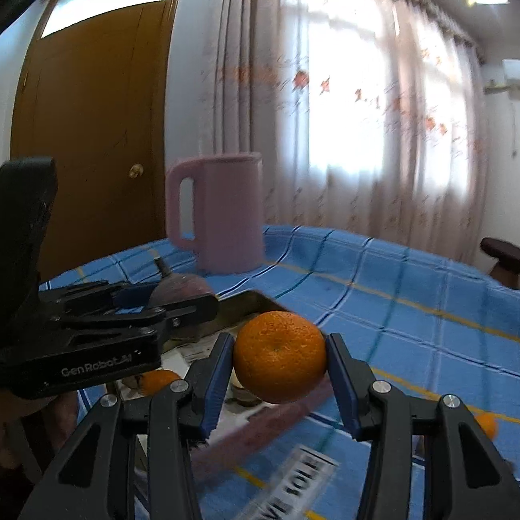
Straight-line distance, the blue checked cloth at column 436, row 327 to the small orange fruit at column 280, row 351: 11.3 in.
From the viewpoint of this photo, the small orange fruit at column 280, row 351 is 4.0 in away.
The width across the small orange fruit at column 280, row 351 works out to 1.7 in.
